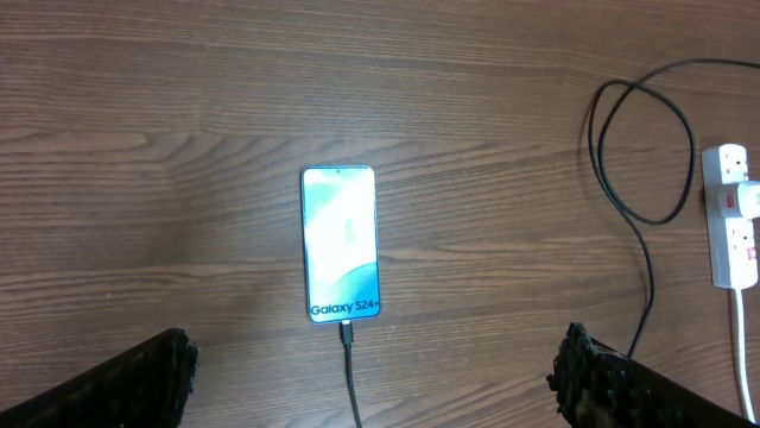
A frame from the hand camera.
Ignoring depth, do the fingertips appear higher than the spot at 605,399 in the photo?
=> yes
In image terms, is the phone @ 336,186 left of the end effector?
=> yes
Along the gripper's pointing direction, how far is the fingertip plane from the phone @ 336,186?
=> 30.0 centimetres
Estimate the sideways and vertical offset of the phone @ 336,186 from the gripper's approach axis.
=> left by 4.6 centimetres / down by 7.7 centimetres
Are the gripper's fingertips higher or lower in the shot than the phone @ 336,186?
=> lower
